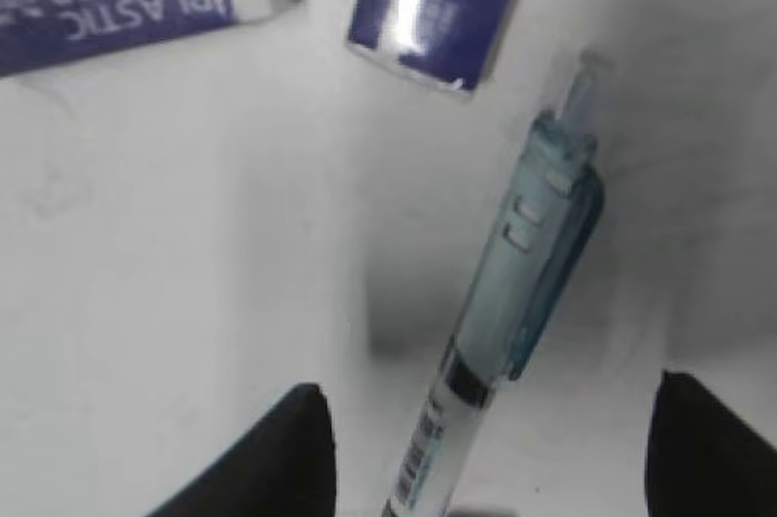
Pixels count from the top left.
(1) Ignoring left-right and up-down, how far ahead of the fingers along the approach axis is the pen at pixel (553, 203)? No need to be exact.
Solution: About 1 centimetre.
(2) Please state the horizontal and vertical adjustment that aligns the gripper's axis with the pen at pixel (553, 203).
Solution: Move the gripper 1.0 cm right and 3.5 cm up.
